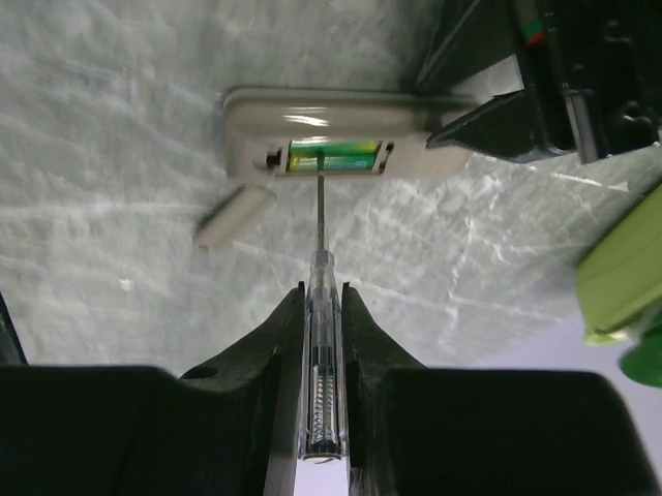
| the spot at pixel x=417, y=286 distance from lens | 0.408 metres. |
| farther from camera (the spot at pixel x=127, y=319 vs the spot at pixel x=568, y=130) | The spot at pixel x=127, y=319. |
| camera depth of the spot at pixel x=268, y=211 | 0.253 metres. |
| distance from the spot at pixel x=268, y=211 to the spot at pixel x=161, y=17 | 0.126 metres. |
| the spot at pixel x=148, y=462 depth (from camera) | 0.034 metres. |
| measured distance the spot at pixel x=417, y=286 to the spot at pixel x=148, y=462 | 0.387 metres. |
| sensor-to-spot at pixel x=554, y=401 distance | 0.033 metres. |
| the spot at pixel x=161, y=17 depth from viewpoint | 0.144 metres. |
